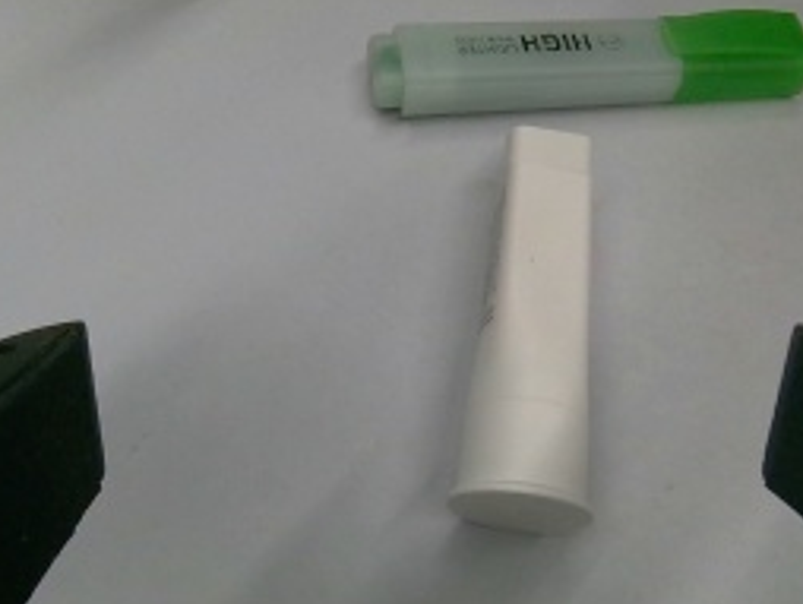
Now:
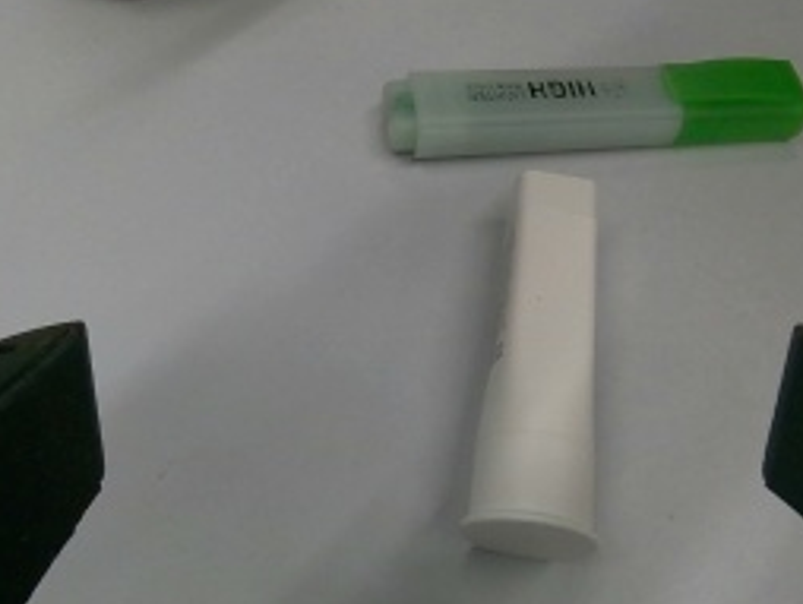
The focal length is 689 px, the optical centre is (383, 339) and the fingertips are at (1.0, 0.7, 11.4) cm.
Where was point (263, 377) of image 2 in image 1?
[245, 349]
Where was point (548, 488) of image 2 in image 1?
[541, 458]
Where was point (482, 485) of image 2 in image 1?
[471, 456]
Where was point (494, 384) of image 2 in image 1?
[485, 349]
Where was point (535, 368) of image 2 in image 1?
[528, 332]
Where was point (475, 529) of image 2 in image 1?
[464, 501]
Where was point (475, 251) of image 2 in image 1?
[465, 214]
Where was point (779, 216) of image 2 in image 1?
[782, 176]
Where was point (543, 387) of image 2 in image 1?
[536, 352]
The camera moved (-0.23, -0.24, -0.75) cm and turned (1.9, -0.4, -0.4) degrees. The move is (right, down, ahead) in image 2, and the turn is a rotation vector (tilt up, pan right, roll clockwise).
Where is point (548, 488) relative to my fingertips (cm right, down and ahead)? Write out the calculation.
In image 1: (541, 458)
Lens distortion: small
Corrected for the turn = (541, 458) rotated by (-1.9, 0.4, 0.4) degrees = (546, 483)
Parallax in y = 483 - 488 = -5 px, too small to triangulate
Depth by eye ≈ 13.0 cm
Right of the camera = (x - centre x) × depth / focal length = (548 - 383) × 13.0 / 689 = 3.1 cm
Down from the camera = (y - centre y) × depth / focal length = (488 - 339) × 13.0 / 689 = 2.8 cm
From the fingertips = (right, down, depth) - fingertips = (3.1, 2.8, 13.0) - (1.0, 0.7, 11.4) = (2.1, 2.1, 1.6) cm
Is that point where the fingertips would close? no
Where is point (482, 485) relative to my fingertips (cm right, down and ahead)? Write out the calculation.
In image 1: (471, 456)
Lens distortion: small
Corrected for the turn = (471, 456) rotated by (-1.9, 0.4, 0.4) degrees = (476, 480)
Parallax in x = 476 - 482 = -6 px, too small to triangulate
Depth by eye ≈ 13.3 cm
Right of the camera = (x - centre x) × depth / focal length = (482 - 383) × 13.3 / 689 = 1.9 cm
Down from the camera = (y - centre y) × depth / focal length = (485 - 339) × 13.3 / 689 = 2.8 cm
From the fingertips = (right, down, depth) - fingertips = (1.9, 2.8, 13.3) - (1.0, 0.7, 11.4) = (0.9, 2.1, 1.9) cm
Is that point where the fingertips would close? no
